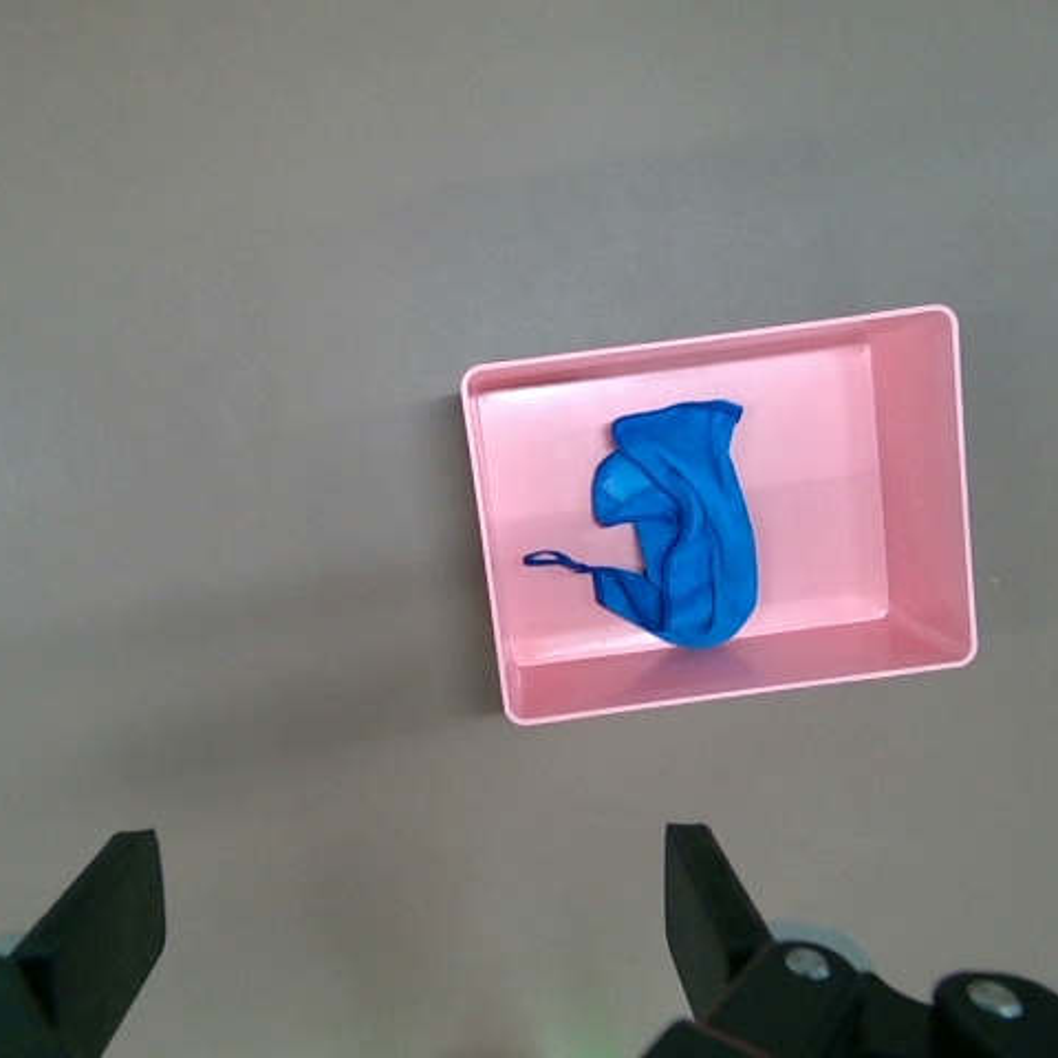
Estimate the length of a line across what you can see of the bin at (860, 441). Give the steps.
Real size ≈ 33.3 cm
Opposite edges: (484, 547), (963, 484)
Size in pixels = sqrt((963 - 484)^2 + (547 - 484)^2) = 483 px
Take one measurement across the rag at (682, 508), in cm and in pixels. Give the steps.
Real size ≈ 18.0 cm
Opposite edges: (622, 615), (740, 406)
Size in pixels = sqrt((740 - 622)^2 + (615 - 406)^2) = 240 px
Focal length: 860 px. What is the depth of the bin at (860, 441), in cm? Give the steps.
Depth = focal length * real size / size in pixels = 860 * 33.3 / 483 = 59.3 cm
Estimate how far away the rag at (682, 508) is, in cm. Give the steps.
Depth = focal length * real size / size in pixels = 860 * 18.0 / 240 = 64.5 cm
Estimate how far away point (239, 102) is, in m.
0.617
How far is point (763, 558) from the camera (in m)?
0.659
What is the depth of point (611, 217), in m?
0.627
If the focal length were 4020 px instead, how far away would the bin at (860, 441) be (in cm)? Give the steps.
Depth = focal length * real size / size in pixels = 4020 * 33.3 / 483 = 277.2 cm
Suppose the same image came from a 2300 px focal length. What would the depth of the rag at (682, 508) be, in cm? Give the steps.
Depth = focal length * real size / size in pixels = 2300 * 18.0 / 240 = 172.5 cm
